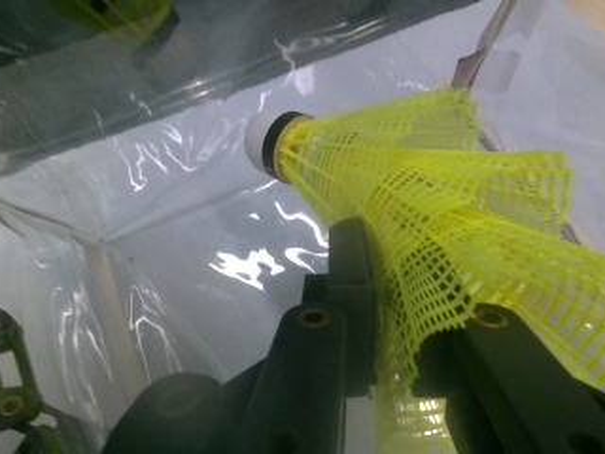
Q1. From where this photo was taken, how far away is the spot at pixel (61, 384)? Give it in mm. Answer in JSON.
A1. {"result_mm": 204}

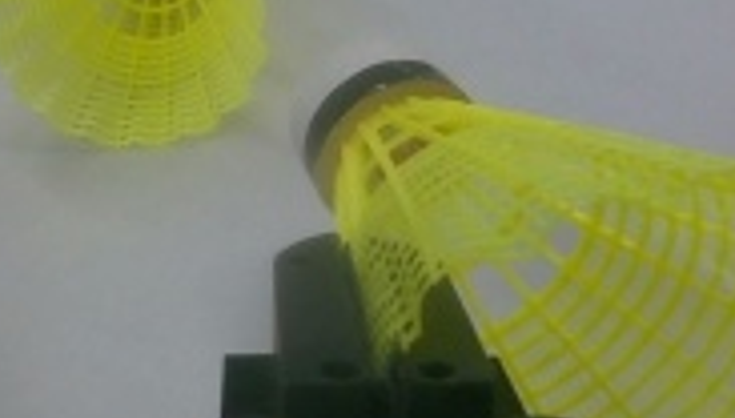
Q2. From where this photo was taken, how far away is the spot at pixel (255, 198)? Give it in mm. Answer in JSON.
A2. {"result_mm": 202}

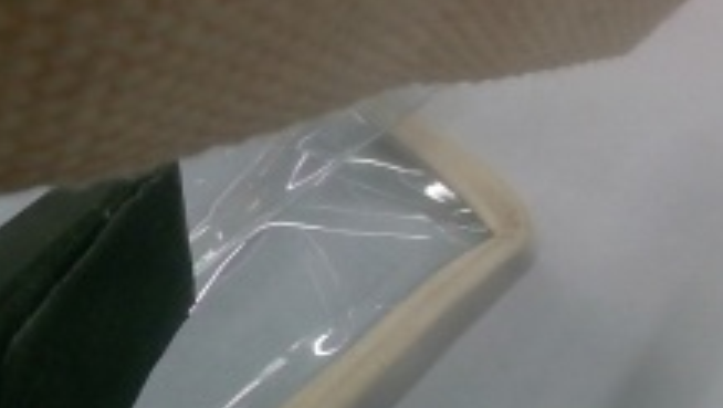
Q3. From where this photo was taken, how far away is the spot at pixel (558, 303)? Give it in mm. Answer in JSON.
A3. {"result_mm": 173}

